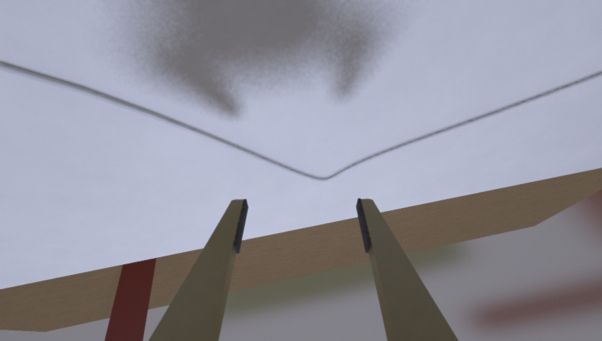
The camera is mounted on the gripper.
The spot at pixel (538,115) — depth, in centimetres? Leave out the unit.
22.9

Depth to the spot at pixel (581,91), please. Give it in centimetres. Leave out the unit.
21.3

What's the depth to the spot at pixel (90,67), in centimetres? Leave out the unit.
12.3

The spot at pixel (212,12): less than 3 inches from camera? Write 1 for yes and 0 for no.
0

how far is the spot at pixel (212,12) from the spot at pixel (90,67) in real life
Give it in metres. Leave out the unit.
0.070

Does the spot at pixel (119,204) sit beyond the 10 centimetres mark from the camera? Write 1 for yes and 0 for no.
1

